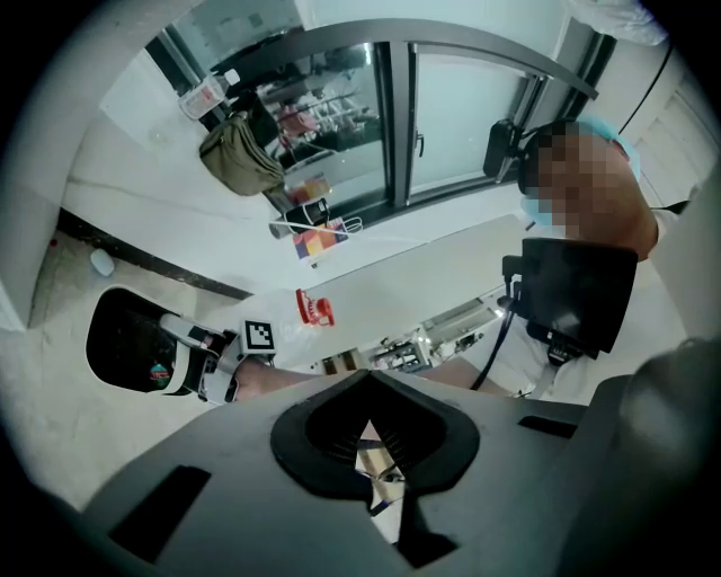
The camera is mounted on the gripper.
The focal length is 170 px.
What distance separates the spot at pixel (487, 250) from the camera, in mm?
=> 882 mm.
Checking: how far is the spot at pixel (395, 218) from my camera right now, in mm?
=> Its depth is about 1008 mm.
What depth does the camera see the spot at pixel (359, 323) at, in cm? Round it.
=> The camera is 90 cm from the spot at pixel (359, 323).
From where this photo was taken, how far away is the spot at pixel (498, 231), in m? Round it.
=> Around 0.90 m.
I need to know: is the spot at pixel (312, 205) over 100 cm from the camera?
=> No
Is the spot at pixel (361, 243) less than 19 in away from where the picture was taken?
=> No
